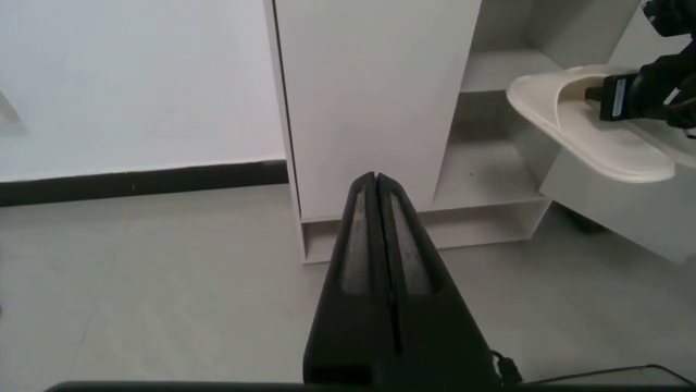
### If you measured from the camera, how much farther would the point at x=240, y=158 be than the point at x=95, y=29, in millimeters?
About 208 mm

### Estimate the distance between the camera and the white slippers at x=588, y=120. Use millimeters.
About 352 mm

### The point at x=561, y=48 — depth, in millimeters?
About 582 mm

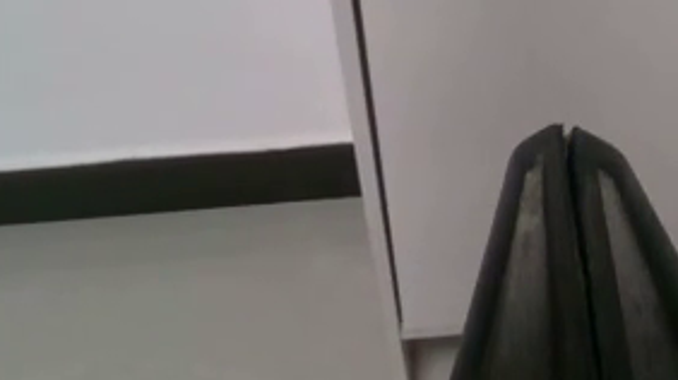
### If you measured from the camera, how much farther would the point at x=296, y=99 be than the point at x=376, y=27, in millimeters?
About 361 mm

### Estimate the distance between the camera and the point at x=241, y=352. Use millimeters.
About 680 mm

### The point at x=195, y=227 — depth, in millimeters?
About 768 mm

